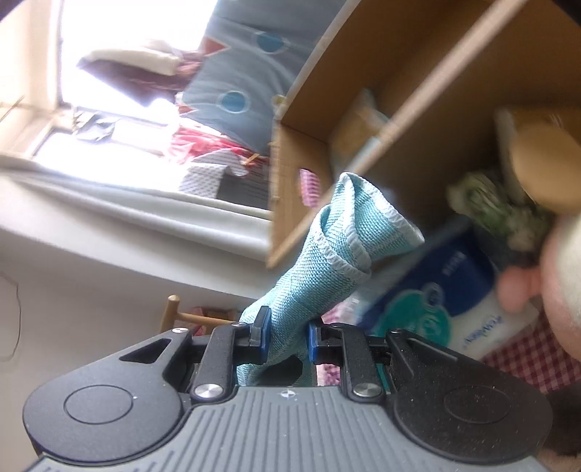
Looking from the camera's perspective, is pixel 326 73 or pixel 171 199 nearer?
pixel 326 73

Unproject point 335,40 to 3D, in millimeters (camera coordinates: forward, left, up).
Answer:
(278, -61, 272)

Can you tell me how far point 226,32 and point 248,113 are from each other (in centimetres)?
64.2

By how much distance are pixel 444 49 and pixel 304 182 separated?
0.266 metres

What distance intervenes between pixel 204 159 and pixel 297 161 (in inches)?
53.08

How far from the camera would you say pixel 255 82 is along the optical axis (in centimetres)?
154.9

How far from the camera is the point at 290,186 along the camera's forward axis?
336mm

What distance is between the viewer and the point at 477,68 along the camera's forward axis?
0.330ft

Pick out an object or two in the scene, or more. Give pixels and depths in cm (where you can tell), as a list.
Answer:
- box (363, 120): 34.9 cm
- green crumpled cloth (490, 203)

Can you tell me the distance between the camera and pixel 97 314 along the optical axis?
123.3 cm

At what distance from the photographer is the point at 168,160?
6.700 feet

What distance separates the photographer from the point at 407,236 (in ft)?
0.299

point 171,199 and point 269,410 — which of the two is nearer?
point 269,410

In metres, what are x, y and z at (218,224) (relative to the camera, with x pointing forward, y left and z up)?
(1.207, 0.320, 0.105)

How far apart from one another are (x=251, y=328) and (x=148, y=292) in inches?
51.35

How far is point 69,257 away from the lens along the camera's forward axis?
93.3 cm

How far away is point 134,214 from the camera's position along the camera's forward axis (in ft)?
3.401

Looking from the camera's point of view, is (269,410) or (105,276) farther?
(105,276)
